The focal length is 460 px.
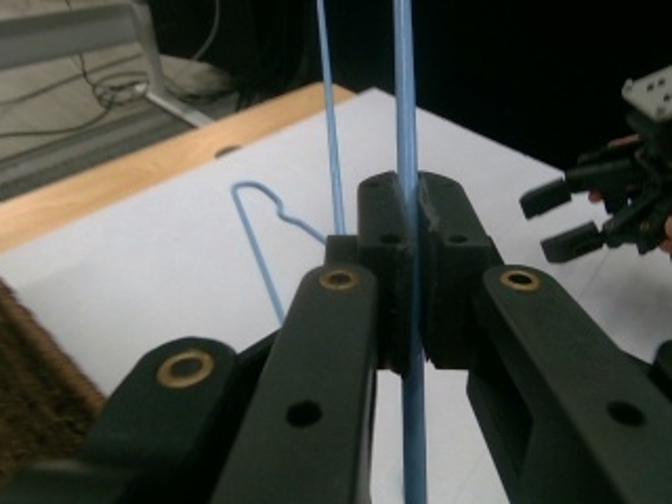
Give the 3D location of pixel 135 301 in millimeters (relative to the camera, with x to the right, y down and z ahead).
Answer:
(-155, 38, 368)

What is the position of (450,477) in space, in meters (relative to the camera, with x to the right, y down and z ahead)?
(0.071, 0.140, 0.277)

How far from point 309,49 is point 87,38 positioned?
31.07 inches

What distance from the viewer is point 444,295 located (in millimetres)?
86

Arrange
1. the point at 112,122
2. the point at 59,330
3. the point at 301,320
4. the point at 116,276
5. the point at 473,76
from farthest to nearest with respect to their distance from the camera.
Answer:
the point at 112,122, the point at 473,76, the point at 116,276, the point at 59,330, the point at 301,320

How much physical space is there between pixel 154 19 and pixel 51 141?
0.703 metres

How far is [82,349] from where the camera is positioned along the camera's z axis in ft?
1.092

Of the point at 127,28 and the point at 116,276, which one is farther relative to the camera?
the point at 127,28

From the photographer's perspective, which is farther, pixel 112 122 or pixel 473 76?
pixel 112 122

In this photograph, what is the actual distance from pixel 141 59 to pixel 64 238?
2.155 meters

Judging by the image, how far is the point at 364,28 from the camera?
1.435m

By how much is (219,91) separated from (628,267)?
1.997 meters

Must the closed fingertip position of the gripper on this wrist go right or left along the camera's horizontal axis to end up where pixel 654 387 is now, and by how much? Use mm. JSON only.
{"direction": "right", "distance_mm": 25}

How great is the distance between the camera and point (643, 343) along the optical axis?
35.6cm

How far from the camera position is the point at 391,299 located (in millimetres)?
89

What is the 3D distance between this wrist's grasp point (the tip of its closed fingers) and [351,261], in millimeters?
18

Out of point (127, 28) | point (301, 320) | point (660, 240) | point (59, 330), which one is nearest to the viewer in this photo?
point (301, 320)

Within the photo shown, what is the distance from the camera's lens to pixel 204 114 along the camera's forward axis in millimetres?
1927

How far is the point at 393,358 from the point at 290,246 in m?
0.335

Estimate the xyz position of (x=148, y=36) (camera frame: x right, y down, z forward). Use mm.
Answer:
(-713, -823, 1797)

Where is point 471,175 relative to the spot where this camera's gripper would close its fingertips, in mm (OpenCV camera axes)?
(147, -86, 420)

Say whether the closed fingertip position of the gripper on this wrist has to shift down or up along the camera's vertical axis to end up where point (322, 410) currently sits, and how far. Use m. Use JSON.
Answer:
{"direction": "down", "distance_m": 0.023}

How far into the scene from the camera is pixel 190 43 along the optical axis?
1.989 meters

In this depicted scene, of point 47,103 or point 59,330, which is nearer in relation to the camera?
point 59,330

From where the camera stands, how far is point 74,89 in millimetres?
2047

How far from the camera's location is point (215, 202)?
1.524ft

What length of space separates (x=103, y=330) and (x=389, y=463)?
0.224 meters
